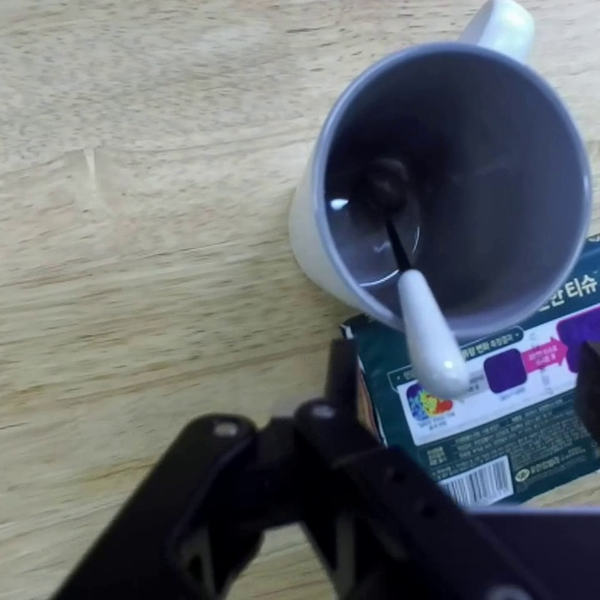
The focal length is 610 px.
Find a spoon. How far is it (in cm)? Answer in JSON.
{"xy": [382, 190], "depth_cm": 27.7}
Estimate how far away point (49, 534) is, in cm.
27.1
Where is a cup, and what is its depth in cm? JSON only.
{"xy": [449, 109], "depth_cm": 21.5}
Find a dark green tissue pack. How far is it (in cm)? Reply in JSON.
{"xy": [497, 442], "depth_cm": 28.4}
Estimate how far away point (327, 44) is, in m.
0.289
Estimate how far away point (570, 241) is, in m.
0.189
